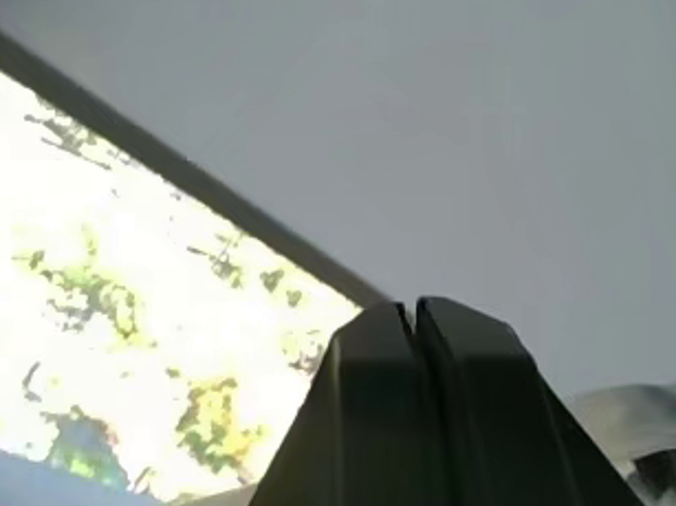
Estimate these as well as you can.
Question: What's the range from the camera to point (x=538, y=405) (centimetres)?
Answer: 7.3 centimetres

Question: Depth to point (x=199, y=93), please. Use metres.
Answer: 0.894 metres

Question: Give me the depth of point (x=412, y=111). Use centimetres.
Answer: 97.6 centimetres

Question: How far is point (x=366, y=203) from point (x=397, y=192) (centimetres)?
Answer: 3.9 centimetres

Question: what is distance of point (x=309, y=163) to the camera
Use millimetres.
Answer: 964 millimetres

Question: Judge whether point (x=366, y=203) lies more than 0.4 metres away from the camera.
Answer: yep

